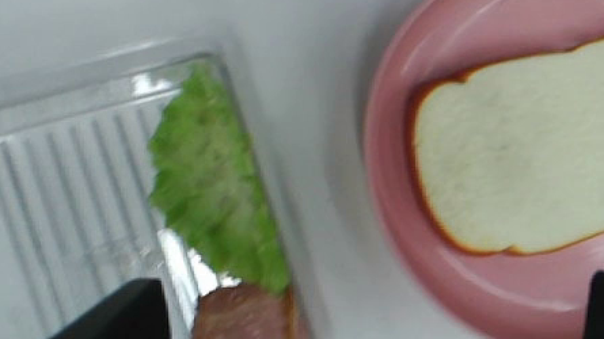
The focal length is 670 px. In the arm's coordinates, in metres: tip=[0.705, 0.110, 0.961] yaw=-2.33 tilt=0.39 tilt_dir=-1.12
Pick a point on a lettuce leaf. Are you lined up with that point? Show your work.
Lettuce leaf: pixel (208, 193)
Going straight down, the gripper lands at: (302, 206)
Offset right in the picture ≈ -0.047 m
Offset up in the picture ≈ 0.007 m
Picture right, in the arm's axes = (cos(yaw), sin(yaw)) = (cos(-2.33), sin(-2.33)) = (-0.688, -0.725)
Picture up, in the arm's axes = (-sin(yaw), cos(yaw)) = (0.725, -0.688)
Move = offset right · picture right + offset up · picture up = -0.047 · (-0.688, -0.725) + 0.007 · (0.725, -0.688) = (0.037, 0.029) m
Target = tip + move = (0.705, 0.110) + (0.037, 0.029) = (0.742, 0.139) m
Distance to move = √(0.037² + 0.029²) = 0.047 m
Lined up (within 0.02 m)? 0.047 ≥ 0.02, so no
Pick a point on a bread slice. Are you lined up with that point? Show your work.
Bread slice: pixel (536, 152)
Going straight down, the gripper lands at: (302, 206)
Offset right in the picture ≈ 0.118 m
Offset up in the picture ≈ 0.030 m
Picture right, in the arm's axes = (cos(yaw), sin(yaw)) = (cos(-2.33), sin(-2.33)) = (-0.688, -0.725)
Picture up, in the arm's axes = (-sin(yaw), cos(yaw)) = (0.725, -0.688)
Move = offset right · picture right + offset up · picture up = 0.118 · (-0.688, -0.725) + 0.030 · (0.725, -0.688) = (-0.059, -0.106) m
Target = tip + move = (0.705, 0.110) + (-0.059, -0.106) = (0.646, 0.004) m
Distance to move = √((-0.059)² + (-0.106)²) = 0.121 m
Lined up (within 0.02 m)? 0.121 ≥ 0.02, so no
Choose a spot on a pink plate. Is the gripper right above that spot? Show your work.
Pink plate: pixel (534, 3)
Going straight down, the gripper lands at: (302, 206)
Offset right in the picture ≈ 0.122 m
Offset up in the picture ≈ 0.111 m
Picture right, in the arm's axes = (cos(yaw), sin(yaw)) = (cos(-2.33), sin(-2.33)) = (-0.688, -0.725)
Picture up, in the arm's axes = (-sin(yaw), cos(yaw)) = (0.725, -0.688)
Move = offset right · picture right + offset up · picture up = 0.122 · (-0.688, -0.725) + 0.111 · (0.725, -0.688) = (-0.003, -0.165) m
Target = tip + move = (0.705, 0.110) + (-0.003, -0.165) = (0.702, -0.055) m
Distance to move = √((-0.003)² + (-0.165)²) = 0.165 m
Lined up (within 0.02 m)? 0.165 ≥ 0.02, so no
